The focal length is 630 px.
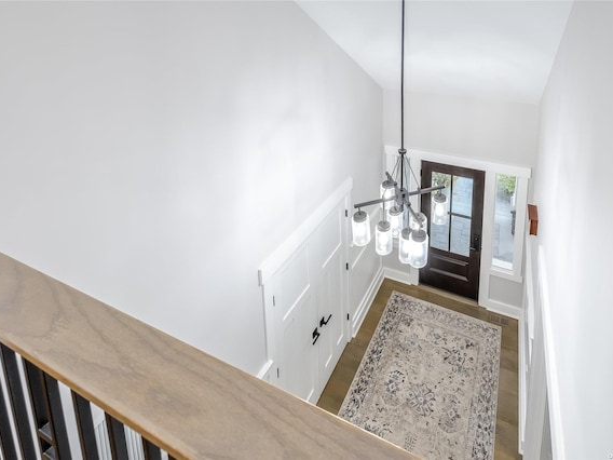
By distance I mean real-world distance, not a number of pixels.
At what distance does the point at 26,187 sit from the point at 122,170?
47 cm

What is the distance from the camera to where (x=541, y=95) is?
4.74 metres

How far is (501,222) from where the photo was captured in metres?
6.06

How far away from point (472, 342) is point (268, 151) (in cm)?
304

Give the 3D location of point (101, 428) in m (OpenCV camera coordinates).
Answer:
(-0.93, 0.90, 2.84)

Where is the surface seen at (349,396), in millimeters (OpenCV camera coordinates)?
(358, 1402, 5269)

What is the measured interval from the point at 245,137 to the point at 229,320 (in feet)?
3.59

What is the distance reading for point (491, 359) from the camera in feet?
18.3

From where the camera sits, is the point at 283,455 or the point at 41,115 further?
the point at 41,115

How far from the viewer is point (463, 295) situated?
21.1ft

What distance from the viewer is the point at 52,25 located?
7.48 feet

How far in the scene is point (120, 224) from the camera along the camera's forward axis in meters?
2.78

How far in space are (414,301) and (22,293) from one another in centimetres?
559

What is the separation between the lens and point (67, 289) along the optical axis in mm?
1012

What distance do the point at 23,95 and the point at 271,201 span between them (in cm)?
192

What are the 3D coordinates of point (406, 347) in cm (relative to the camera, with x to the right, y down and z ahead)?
(91, 107, 572)

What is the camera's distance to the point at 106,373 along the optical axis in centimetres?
80

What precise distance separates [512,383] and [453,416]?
68cm

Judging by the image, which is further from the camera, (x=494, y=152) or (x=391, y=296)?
(x=391, y=296)

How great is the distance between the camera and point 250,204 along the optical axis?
12.2 ft

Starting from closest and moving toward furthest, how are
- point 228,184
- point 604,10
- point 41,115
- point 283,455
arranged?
point 283,455 → point 604,10 → point 41,115 → point 228,184

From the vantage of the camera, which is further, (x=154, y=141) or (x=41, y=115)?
(x=154, y=141)

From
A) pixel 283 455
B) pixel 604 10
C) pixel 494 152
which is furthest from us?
pixel 494 152
